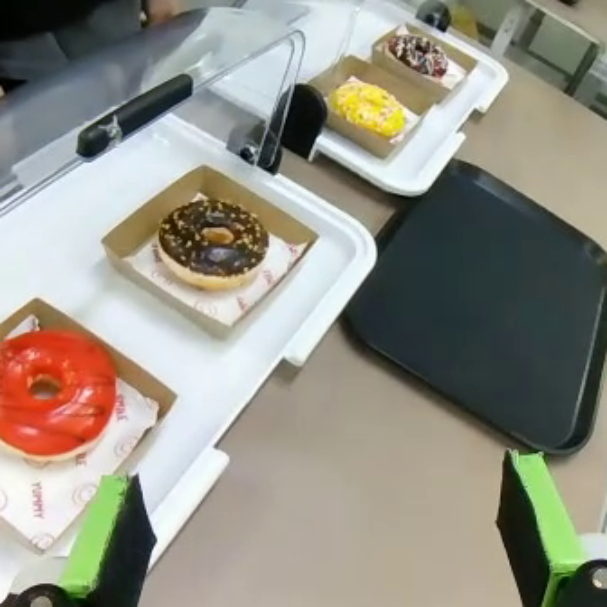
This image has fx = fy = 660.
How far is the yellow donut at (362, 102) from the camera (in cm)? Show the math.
Actual span ~ 9.0 cm
Opposite edges: (333, 92), (403, 120)
Apparent span = sqrt((403 - 333)**2 + (120 - 92)**2) = 75 px
Distance = focal length * actual span / apparent span = 660 * 9.0 / 75 = 79.2 cm
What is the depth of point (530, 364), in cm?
59.5
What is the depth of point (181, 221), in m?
0.561
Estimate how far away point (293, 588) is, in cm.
40.3
